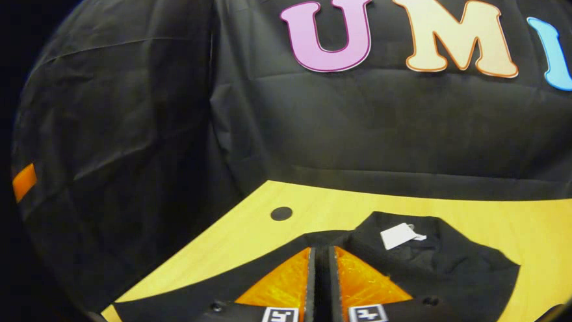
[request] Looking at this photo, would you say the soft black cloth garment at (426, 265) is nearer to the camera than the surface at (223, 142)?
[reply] yes
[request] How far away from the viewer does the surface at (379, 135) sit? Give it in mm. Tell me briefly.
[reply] Roughly 610 mm.
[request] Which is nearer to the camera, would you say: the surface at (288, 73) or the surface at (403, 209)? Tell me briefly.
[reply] Pretty sure it's the surface at (403, 209).
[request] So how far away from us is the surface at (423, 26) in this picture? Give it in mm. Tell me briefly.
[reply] Its depth is about 391 mm.
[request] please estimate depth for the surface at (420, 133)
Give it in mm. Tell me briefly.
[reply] Its depth is about 536 mm.
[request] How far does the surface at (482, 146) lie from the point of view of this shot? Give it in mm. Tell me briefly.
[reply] Approximately 435 mm.
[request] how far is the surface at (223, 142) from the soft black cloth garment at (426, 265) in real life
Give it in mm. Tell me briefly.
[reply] ~828 mm
